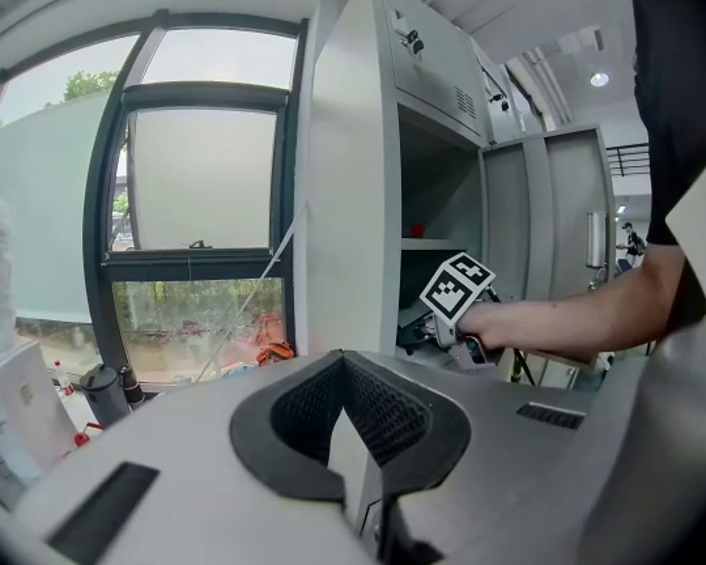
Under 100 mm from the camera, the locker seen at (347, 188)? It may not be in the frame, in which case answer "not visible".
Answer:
no
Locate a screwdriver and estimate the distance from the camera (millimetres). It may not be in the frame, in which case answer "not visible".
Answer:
not visible
